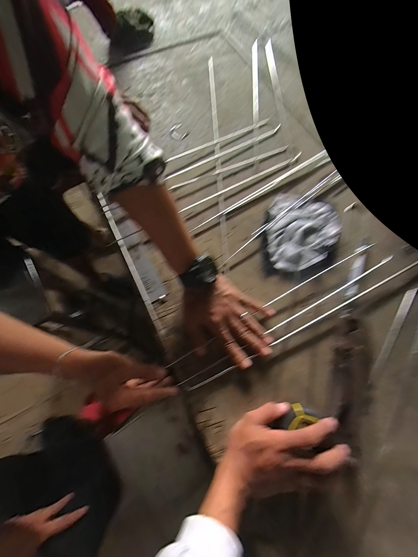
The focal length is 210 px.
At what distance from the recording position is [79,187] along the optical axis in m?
1.307

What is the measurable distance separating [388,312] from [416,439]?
203mm

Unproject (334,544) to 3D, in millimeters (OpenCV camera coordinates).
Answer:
(177, 376, 296)

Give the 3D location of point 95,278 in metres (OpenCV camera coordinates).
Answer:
(-0.642, 0.002, 1.185)

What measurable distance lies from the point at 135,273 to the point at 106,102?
0.269 meters

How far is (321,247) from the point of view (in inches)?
16.74

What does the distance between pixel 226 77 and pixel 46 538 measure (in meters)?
1.121

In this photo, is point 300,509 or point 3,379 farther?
point 3,379

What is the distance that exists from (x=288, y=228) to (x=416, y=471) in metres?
0.440

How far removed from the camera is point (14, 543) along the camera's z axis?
331 mm

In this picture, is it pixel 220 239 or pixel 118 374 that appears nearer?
pixel 118 374

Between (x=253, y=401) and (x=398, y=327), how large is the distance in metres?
0.302

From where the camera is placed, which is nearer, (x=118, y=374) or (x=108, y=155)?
(x=108, y=155)

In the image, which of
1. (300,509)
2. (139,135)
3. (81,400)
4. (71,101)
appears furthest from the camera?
(81,400)

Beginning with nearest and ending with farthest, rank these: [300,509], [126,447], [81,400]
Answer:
[300,509], [126,447], [81,400]

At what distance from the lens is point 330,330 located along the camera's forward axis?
0.378 metres

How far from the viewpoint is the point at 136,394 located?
31.7 cm

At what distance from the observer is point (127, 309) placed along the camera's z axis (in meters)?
1.191

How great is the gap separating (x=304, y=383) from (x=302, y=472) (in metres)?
0.118

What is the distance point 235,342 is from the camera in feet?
1.176

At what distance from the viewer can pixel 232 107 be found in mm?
562

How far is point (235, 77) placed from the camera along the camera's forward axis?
0.605 m

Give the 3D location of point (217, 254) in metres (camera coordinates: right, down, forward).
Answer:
(0.017, -0.051, 0.434)
